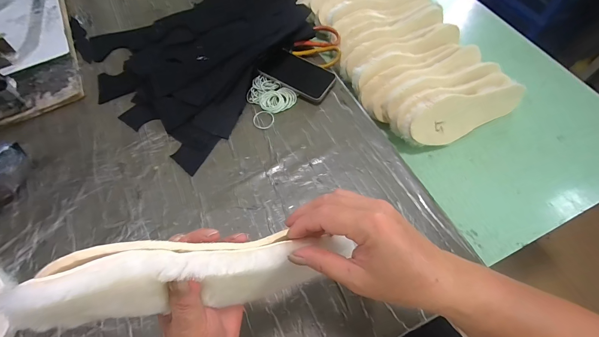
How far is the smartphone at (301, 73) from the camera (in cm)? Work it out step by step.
Edge pixels: (267, 56), (329, 91)
Physical size across the line of sight ≈ 14.5 cm
Size in the image = √((329 - 267)² + (91 - 56)²) = 71 px
Focal length ≈ 280 px
Distance from the camera = focal length × physical size / size in the image = 280 × 14.5 / 71 = 57.2 cm
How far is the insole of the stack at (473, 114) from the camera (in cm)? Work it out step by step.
Edge pixels: (413, 139), (520, 84)
Physical size across the line of sight ≈ 23.1 cm
Size in the image = √((520 - 413)² + (139 - 84)²) = 120 px
Distance from the camera = focal length × physical size / size in the image = 280 × 23.1 / 120 = 53.9 cm
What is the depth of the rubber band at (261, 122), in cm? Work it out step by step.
Edge pixels: (252, 120), (275, 120)
Physical size across the line of sight ≈ 4.5 cm
Size in the image = 275 - 252 = 23 px
Distance from the camera = focal length × physical size / size in the image = 280 × 4.5 / 23 = 54.8 cm
